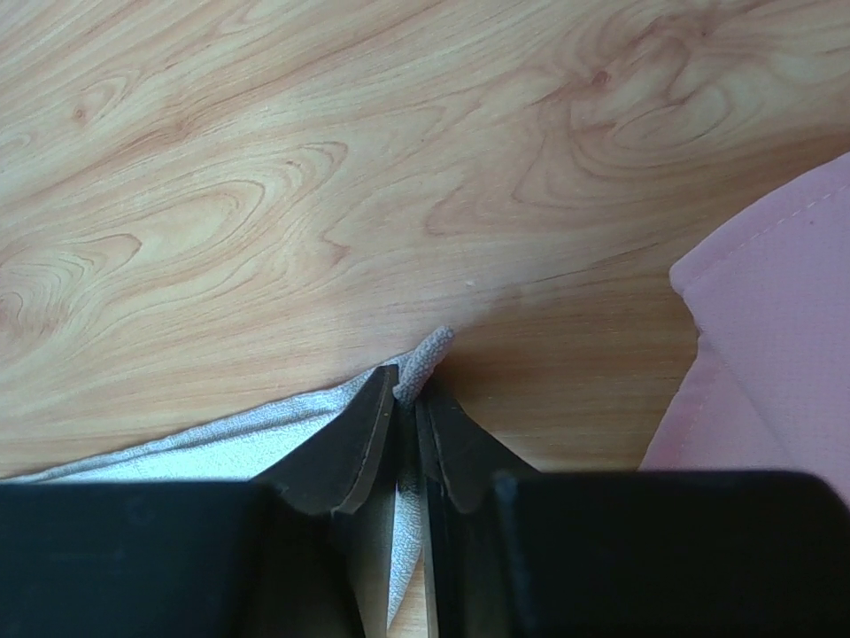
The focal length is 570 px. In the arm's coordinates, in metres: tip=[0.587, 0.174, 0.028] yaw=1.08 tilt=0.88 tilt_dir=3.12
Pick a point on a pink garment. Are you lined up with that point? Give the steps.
Pink garment: at (830, 286)
Spot straight below the gripper: (419, 378)
Offset right in the picture ≈ 0.087 m
Offset up in the picture ≈ 0.027 m
Picture right, in the arm's axes = (cos(yaw), sin(yaw)) = (cos(1.08), sin(1.08)) = (0.471, 0.882)
Picture up, in the arm's axes = (-sin(yaw), cos(yaw)) = (-0.882, 0.471)
Move = offset right × picture right + offset up × picture up = 0.087 × (0.471, 0.882) + 0.027 × (-0.882, 0.471) = (0.017, 0.089) m
New position = tip + move = (0.587, 0.174) + (0.017, 0.089) = (0.604, 0.263) m
Length of the move = √(0.017² + 0.089²) = 0.091 m
Lined up (within 0.02 m)? 0.091 ≥ 0.02, so no
